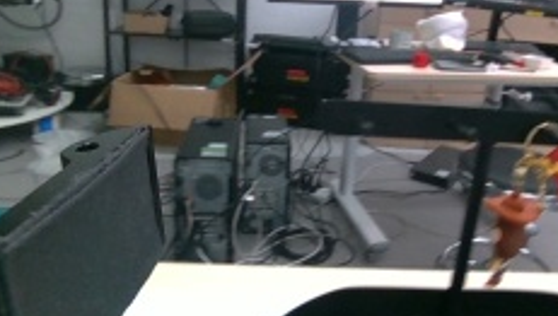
Looking at this photo, what's the depth of the keychain at 522,215?
A: 0.34m
B: 0.70m

A

Looking at this photo, is point 551,10 or point 465,266 farther from where the picture was taken?
A: point 465,266
B: point 551,10

B

Can you tell how far point 549,83 is from the camera?
A: 1.51m
B: 12.59m
C: 6.22m
D: 3.07m

A

Give me the range from the camera to point 163,104.
A: 0.69m
B: 2.49m
C: 1.31m

B

Find the distance between point 448,6 and point 549,83.
A: 1.92m
B: 0.24m
C: 0.96m
D: 0.48m

D

Where along the depth axis is point 554,3, counting from the camera?
A: 1.24m
B: 2.47m
C: 0.88m
D: 1.75m

D

At what distance from the camera does point 375,264 appear?
A: 1.67m
B: 3.42m
C: 7.01m

A

